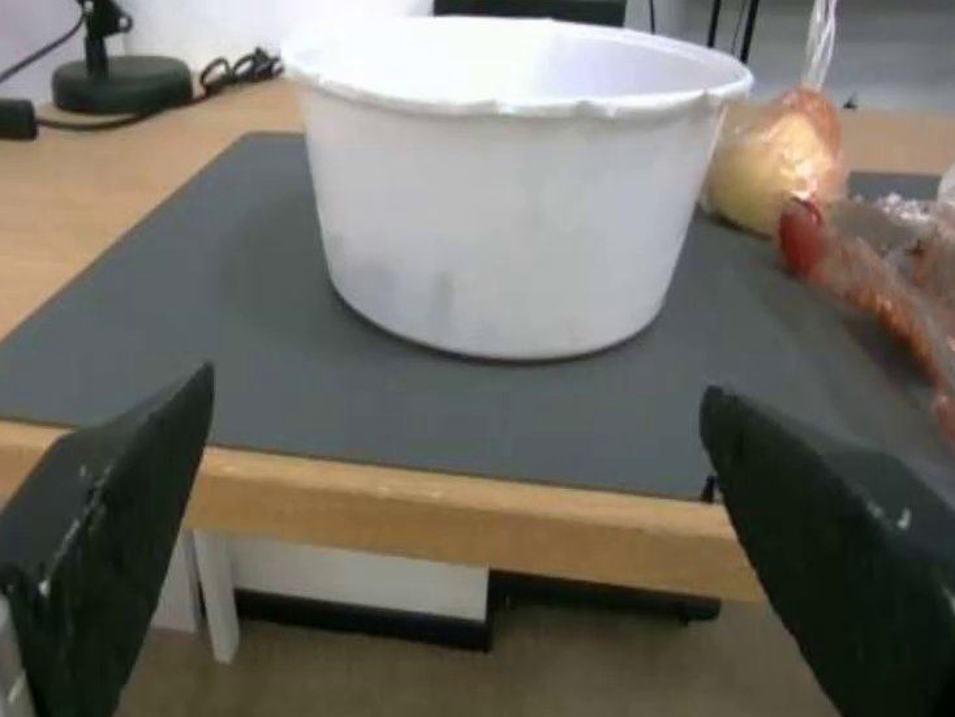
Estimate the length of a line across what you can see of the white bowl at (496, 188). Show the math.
True size: about 17.9 cm
Edge pixels: (314, 183), (697, 194)
Size in pixels = sqrt((697 - 314)^2 + (194 - 183)^2) = 383 px
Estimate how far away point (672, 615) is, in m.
1.252
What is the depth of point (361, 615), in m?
1.210
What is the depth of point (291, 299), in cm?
34.9
